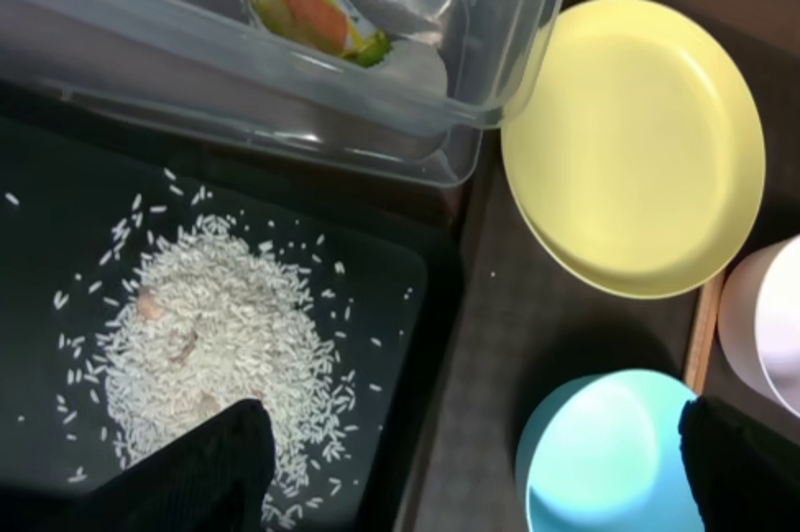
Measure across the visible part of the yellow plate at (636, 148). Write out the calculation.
Real size ≈ 17.7 cm
Edge pixels: (578, 274), (700, 30)
Size in the image = √((700 − 578)² + (274 − 30)²) = 273 px
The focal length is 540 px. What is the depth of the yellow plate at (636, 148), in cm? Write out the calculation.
Depth = focal length × real size / size in the image = 540 × 17.7 / 273 = 35.0 cm
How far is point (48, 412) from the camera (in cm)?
24.2
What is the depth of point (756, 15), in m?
0.39
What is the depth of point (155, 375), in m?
0.26
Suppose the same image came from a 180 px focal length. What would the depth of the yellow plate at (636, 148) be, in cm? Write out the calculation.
Depth = focal length × real size / size in the image = 180 × 17.7 / 273 = 11.7 cm
